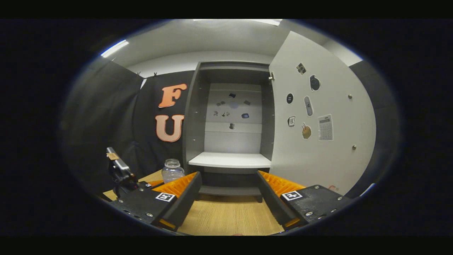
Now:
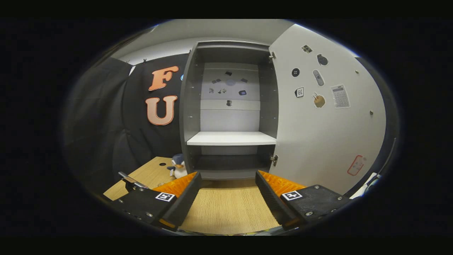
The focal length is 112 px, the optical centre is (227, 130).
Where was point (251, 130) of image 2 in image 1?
[252, 152]
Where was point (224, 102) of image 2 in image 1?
[227, 125]
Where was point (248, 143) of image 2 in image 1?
[244, 166]
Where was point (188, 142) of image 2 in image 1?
[190, 162]
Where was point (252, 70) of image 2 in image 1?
[255, 91]
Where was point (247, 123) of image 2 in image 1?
[248, 145]
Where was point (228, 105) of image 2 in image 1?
[231, 128]
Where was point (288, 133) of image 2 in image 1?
[280, 158]
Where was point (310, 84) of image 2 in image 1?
[300, 113]
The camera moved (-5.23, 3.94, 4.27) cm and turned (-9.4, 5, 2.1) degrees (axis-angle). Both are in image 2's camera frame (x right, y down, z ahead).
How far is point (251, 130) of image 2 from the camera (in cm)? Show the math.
Same point in image 1: (252, 152)
Lens distortion: small
With the camera's turn undone = (252, 152) rotated by (9.4, -5, -2.1) degrees = (242, 132)
Disparity in x = 242 - 251 = -9 px, too small to triangulate
Estimated depth: about 79.8 cm
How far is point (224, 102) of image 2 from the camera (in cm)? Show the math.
Same point in image 1: (227, 125)
Lens distortion: small
With the camera's turn undone = (227, 125) rotated by (9.4, -5, -2.1) degrees = (217, 106)
Disparity in x = 217 - 224 = -7 px, too small to triangulate
Estimated depth: about 76.2 cm
